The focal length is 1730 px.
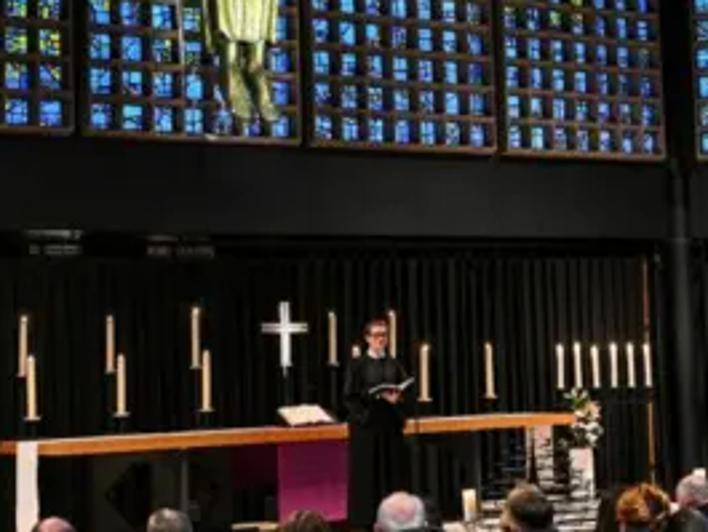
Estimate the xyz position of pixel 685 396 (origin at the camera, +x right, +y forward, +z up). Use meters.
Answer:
(3.31, 17.26, -1.32)

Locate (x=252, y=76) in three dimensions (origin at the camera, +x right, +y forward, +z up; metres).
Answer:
(-0.84, 14.36, 1.57)

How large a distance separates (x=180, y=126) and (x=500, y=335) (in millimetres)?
3990

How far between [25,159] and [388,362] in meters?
3.39

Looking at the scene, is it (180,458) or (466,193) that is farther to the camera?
(466,193)

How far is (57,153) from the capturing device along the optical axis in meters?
14.3

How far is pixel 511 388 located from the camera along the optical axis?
16.9 metres

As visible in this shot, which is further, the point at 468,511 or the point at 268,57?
the point at 268,57

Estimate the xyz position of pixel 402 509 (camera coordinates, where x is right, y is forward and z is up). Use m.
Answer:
(0.22, 7.72, -1.07)

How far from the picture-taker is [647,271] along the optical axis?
17557 millimetres

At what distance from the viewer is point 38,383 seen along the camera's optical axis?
14.7 m

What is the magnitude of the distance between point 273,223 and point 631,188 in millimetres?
3974

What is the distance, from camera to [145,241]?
49.8 ft

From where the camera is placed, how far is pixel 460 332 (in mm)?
16701

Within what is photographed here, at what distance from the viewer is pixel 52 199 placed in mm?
14197

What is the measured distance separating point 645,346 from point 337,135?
12.5ft

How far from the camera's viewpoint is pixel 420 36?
53.2ft

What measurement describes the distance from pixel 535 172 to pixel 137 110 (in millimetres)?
4064

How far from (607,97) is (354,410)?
5.38 meters

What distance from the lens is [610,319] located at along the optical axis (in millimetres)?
17341
